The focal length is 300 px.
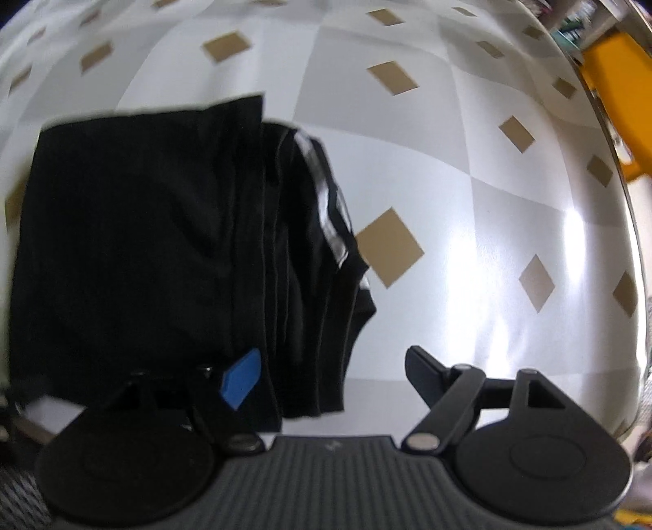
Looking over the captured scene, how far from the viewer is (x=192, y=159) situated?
16.8 centimetres

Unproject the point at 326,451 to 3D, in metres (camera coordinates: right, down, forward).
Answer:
(-0.001, 0.034, 0.054)

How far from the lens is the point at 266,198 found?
0.181 m

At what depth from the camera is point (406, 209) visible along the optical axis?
0.227 m

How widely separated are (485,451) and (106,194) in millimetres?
233

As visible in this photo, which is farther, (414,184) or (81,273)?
(414,184)

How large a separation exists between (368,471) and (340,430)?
0.152m

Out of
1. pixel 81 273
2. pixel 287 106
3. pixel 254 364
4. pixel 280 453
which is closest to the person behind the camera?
pixel 280 453

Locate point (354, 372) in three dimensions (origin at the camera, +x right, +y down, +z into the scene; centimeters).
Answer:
(1.4, 6.0, 19.5)

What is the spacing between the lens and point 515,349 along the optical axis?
233 millimetres

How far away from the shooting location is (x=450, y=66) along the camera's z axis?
29.6 cm

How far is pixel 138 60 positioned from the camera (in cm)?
20.0

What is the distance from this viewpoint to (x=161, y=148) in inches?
6.45

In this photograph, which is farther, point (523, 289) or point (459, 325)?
point (523, 289)

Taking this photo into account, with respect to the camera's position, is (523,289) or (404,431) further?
(523,289)

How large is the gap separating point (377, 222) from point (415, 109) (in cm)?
13.6

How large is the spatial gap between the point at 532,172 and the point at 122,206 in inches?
15.62

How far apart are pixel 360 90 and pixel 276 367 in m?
0.245

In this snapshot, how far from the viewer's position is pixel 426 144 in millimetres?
248

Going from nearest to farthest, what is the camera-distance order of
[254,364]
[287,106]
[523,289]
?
1. [254,364]
2. [287,106]
3. [523,289]

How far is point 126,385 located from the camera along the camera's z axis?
7.3 centimetres

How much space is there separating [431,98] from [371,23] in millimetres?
171

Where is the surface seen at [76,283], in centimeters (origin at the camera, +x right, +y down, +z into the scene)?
(-17.3, 0.1, 15.0)
